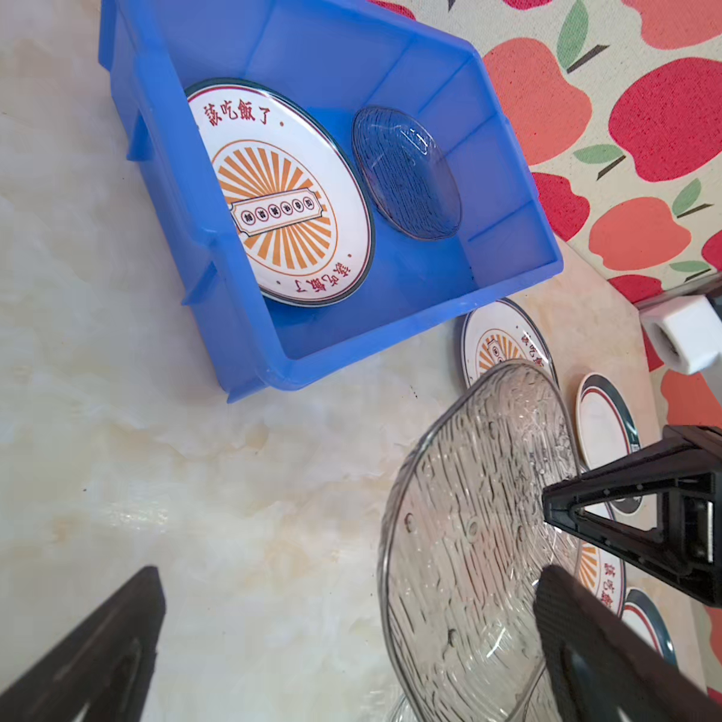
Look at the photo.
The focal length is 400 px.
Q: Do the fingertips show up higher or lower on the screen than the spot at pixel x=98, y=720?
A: In the photo, the fingertips appear higher than the spot at pixel x=98, y=720.
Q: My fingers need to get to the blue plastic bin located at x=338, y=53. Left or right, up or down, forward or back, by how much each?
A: The blue plastic bin located at x=338, y=53 is 0.6cm to the left, 14.6cm up and 34.8cm forward.
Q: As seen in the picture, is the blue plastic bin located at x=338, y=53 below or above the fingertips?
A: The blue plastic bin located at x=338, y=53 appears above the fingertips in the picture.
